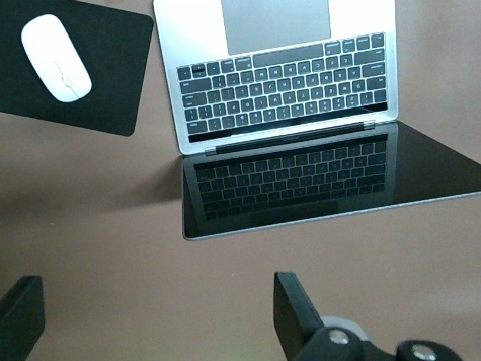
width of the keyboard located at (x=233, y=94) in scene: 9.3 cm
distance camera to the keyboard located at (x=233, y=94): 51.9 cm
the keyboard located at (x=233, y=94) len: 27.0 cm
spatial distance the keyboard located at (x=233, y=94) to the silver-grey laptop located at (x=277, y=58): 7.4 cm
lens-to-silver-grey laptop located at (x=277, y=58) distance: 50.9 cm
